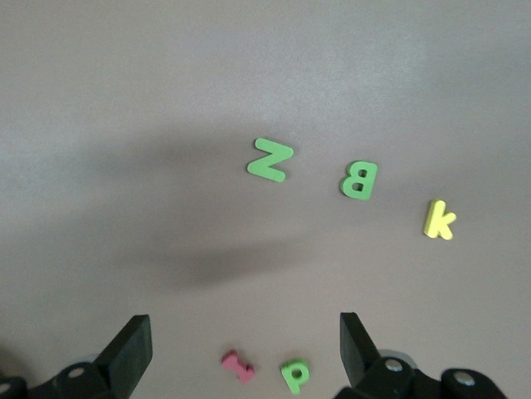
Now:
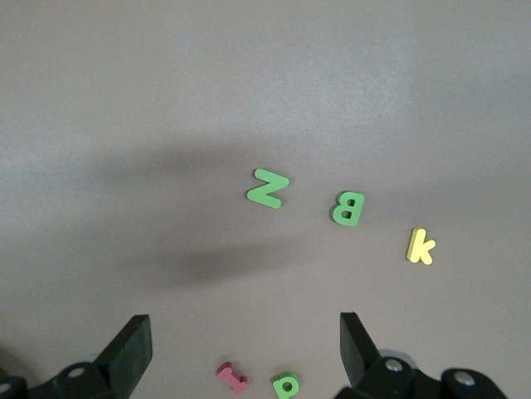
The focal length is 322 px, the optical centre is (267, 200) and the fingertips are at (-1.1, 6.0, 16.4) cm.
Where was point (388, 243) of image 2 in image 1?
[404, 218]
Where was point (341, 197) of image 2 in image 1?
[351, 167]
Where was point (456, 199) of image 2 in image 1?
[479, 167]
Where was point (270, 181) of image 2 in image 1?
[272, 152]
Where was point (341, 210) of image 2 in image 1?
[352, 182]
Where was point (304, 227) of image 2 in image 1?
[311, 202]
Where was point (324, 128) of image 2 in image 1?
[331, 91]
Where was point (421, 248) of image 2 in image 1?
[439, 222]
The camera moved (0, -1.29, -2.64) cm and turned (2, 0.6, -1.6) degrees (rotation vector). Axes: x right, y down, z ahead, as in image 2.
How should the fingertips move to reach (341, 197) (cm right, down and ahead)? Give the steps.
In image 1: (351, 167)
Lens distortion: small
Without the rotation = (351, 167) rotated by (-2, -0.6, 1.6) degrees = (348, 181)
Disparity in y = 181 - 197 = -16 px
Pixels from centre = 181 - 200 = -19 px
Depth = (focal length * move down - pixels from centre * move ahead) / disparity = (322 * (-1.29) - (-19) * (-2.64)) / (-16) = (-415.38 - 50.16) / (-16) = -465.54 / (-16) = 29.1 cm
Right of the camera = (x - centre x) * depth / focal length = (341 - 267) * 29.1 / 322 = 6.7 cm
Down from the camera = (y - centre y) * depth / focal length = (197 - 200) * 29.1 / 322 = -0.3 cm
Offset = (right, down, depth) - fingertips = (6.7, -0.3, 29.1) - (-1.1, 6.0, 16.4) = (7.8, -6.3, 12.7) cm
Between the fingers? no
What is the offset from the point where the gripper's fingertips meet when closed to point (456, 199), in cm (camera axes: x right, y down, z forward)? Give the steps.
In image 1: (479, 167)
Lens distortion: small
Without the rotation = (479, 167) rotated by (-2, -0.6, 1.6) degrees = (474, 184)
Disparity in x = 474 - 456 = 18 px
Pixels from centre = 474 - 267 = 207 px
Depth = (focal length * move right - pixels from centre * move ahead) / disparity = (322 * 0 - 207 * (-2.64)) / 18 = (0 - (-546.48)) / 18 = 546.48 / 18 = 30.4 cm
Right of the camera ~ 18.1 cm
Down from the camera ~ -0.1 cm
Offset = (right, down, depth) - fingertips = (18.1, -0.1, 30.4) - (-1.1, 6.0, 16.4) = (19.2, -6.1, 14.0) cm
Between the fingers? no
